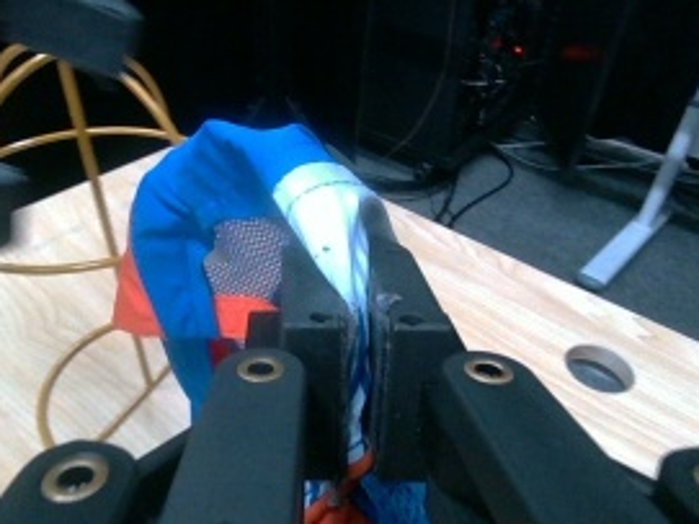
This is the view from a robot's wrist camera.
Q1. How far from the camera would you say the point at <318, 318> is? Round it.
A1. 8 centimetres

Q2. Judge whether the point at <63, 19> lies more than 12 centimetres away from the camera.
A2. Yes

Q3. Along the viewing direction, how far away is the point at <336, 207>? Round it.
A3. 11 centimetres

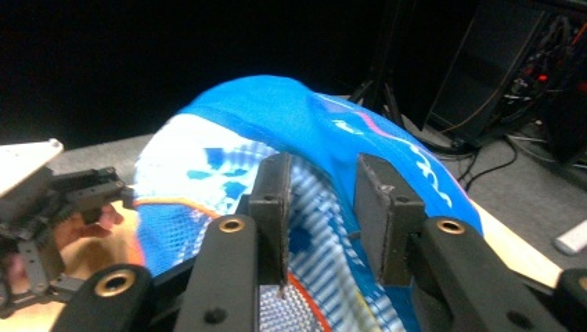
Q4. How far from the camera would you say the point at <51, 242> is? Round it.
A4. 25 centimetres

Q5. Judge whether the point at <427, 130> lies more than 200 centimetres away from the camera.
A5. No

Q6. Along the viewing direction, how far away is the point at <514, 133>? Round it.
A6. 175 centimetres

